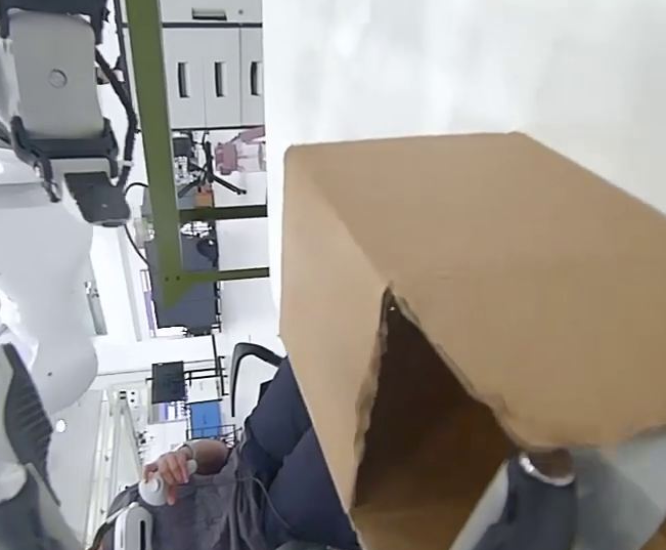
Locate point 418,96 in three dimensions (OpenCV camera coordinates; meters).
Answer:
(0.038, -0.084, 0.233)

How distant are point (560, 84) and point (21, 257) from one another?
40.5 centimetres

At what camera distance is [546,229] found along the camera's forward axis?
0.10m

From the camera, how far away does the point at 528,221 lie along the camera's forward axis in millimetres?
101

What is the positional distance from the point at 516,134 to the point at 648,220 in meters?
0.06

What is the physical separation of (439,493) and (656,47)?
0.413 ft

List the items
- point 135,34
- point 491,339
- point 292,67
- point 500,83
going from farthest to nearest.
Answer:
point 135,34 → point 292,67 → point 500,83 → point 491,339

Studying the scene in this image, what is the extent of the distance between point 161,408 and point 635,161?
6.04m

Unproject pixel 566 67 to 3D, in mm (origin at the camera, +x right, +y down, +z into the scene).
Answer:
(67, -61, 147)

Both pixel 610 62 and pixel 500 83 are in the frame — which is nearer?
pixel 610 62

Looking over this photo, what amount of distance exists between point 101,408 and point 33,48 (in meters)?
6.58

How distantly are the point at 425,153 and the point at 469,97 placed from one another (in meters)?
0.09

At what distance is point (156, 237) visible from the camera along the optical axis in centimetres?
99.6

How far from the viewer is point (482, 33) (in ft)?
0.60

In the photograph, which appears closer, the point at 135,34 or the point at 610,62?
the point at 610,62

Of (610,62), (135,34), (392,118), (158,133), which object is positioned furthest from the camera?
(158,133)

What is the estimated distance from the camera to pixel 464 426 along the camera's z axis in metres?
0.15

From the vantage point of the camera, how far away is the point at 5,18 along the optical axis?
19.9 cm

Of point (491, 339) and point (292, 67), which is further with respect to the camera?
point (292, 67)

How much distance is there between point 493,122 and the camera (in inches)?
7.17

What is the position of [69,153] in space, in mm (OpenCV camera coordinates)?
(-122, -57, 216)

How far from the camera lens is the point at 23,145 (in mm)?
212

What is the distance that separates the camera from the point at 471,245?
0.301 feet
